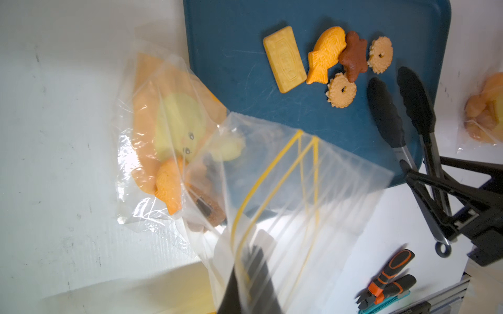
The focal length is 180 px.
What is the forward (approach-axis) distance from the jaw tips to the orange fish cookie @ (167, 185)? Answer in mm.
77 millimeters

What is the forward (approach-axis) distance from the jaw tips to the blue tray @ (231, 54)? Answer in mm.
143 millimeters

gripper to the orange fish cookie @ (167, 185): go left or go right?
Left

